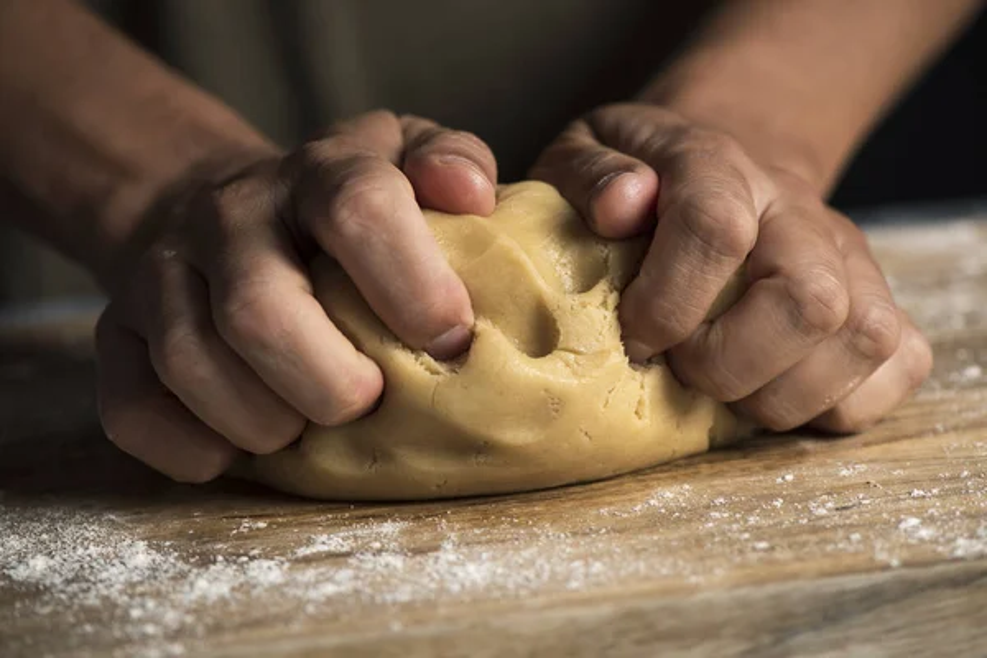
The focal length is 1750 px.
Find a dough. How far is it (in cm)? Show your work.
Position in the image: (507, 374)
Edge pixels: (254, 463), (619, 334)
Size in pixels = sqrt((619 - 254)^2 + (463 - 334)^2) = 387 px
Actual size: about 12.5 cm
Depth = focal length * actual size / size in pixels = 1750 * 12.5 / 387 = 56.5 cm
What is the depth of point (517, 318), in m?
0.568
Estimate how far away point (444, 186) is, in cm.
56.7
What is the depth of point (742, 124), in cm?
69.2
